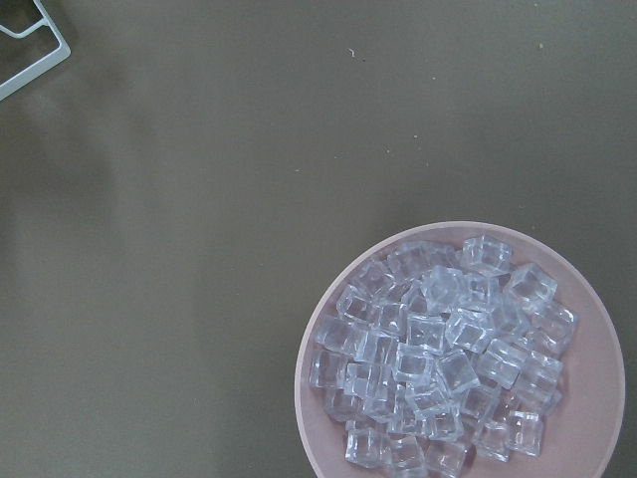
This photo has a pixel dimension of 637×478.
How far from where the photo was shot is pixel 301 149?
1.218 feet

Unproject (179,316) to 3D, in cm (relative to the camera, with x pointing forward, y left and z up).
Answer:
(36.6, 11.0, -5.9)

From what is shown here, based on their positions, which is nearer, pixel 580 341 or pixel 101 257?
pixel 580 341

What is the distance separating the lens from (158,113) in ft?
1.210

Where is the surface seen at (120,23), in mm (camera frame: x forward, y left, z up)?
(369, 158, 175)

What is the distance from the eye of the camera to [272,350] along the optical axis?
368 millimetres

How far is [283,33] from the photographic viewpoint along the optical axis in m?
0.373

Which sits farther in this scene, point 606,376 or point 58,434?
point 58,434

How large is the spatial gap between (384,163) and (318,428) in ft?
0.672

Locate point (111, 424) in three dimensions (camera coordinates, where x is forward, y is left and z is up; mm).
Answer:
(363, 163, -144)

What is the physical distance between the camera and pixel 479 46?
377 millimetres

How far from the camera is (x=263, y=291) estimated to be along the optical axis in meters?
0.369

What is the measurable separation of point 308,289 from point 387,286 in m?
0.080

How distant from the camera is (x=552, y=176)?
0.376 m

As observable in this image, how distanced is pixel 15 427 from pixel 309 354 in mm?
253

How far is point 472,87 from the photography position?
0.376 m

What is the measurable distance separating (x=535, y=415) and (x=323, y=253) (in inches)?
7.46

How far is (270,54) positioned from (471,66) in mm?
163

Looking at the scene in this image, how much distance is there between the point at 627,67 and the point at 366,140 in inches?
8.87

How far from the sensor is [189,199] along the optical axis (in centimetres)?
36.8

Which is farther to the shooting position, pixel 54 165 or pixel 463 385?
pixel 54 165
